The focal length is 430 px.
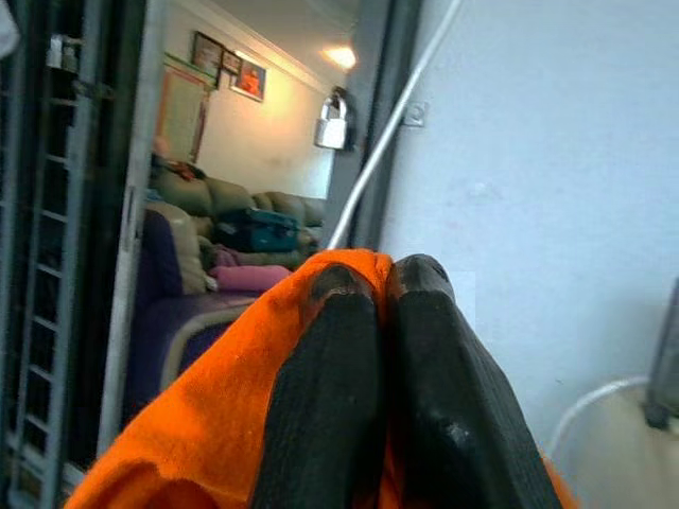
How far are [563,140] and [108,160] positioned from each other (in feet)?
3.19

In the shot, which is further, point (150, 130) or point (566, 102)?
point (150, 130)

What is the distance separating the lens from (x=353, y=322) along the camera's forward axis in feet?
0.23

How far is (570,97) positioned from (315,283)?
1.923ft

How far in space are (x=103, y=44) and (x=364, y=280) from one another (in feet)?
3.71

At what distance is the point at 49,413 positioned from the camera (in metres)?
1.03

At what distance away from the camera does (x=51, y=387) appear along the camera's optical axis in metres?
1.02

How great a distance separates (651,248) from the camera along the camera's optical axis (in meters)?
0.50

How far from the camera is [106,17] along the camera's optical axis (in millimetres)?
952

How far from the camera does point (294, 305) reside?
0.09 meters

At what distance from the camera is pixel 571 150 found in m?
0.55

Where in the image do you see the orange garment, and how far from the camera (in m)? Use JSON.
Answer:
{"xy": [201, 423], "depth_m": 0.076}

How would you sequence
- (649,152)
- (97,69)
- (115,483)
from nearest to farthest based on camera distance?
(115,483) → (649,152) → (97,69)

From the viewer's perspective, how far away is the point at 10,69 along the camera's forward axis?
3.171 ft

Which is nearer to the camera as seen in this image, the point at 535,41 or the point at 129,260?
the point at 535,41

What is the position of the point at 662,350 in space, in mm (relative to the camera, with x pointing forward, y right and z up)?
(378, 288, -89)

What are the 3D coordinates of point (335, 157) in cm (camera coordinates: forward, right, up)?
(65.2, -0.6, 14.2)
